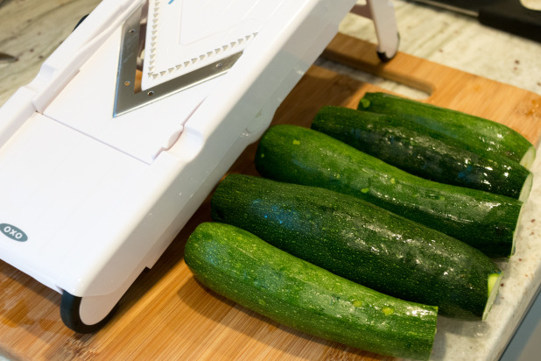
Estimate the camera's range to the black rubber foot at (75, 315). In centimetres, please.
around 52cm
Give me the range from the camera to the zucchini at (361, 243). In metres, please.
around 0.53m
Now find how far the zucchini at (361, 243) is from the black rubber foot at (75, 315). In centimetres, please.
around 17cm
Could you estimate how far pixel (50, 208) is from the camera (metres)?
around 0.53m
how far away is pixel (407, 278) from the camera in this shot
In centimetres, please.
around 53cm
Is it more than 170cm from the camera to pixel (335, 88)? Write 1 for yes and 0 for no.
0
